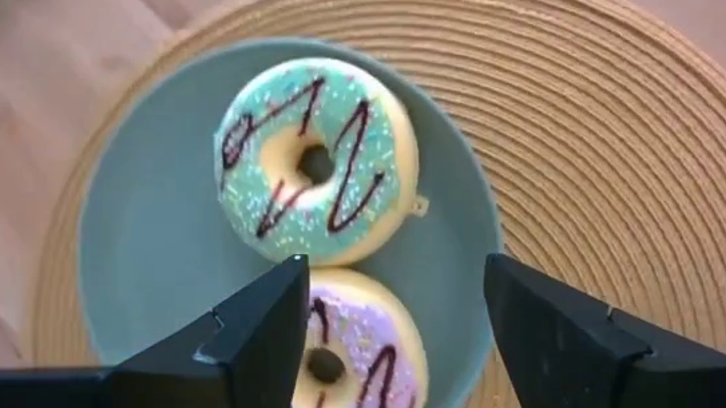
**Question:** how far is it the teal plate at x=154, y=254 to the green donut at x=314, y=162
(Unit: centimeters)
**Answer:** Somewhere around 9.2 cm.

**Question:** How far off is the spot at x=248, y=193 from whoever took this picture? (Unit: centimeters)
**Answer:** Close to 16.8 cm.

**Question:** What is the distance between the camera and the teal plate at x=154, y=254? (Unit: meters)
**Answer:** Looks like 0.205 m.

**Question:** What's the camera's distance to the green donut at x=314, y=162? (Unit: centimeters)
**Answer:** Depth: 18.0 cm.

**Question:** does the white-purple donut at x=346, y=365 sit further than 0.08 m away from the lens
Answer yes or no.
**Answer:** Yes.

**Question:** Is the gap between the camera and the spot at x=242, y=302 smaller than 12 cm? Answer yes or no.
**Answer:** Yes.

